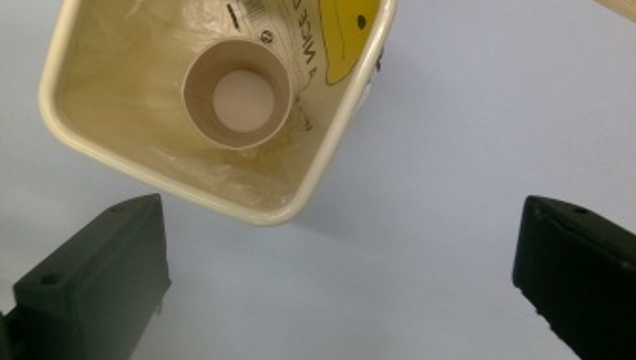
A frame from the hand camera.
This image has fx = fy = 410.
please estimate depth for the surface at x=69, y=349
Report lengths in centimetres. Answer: about 6 centimetres
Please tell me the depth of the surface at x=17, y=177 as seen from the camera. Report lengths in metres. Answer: about 0.36 metres
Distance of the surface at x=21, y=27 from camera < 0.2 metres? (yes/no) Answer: no
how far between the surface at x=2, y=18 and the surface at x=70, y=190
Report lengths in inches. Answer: about 6 inches
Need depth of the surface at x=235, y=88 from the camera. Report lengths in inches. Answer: about 14 inches
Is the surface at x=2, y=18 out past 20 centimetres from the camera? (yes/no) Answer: yes
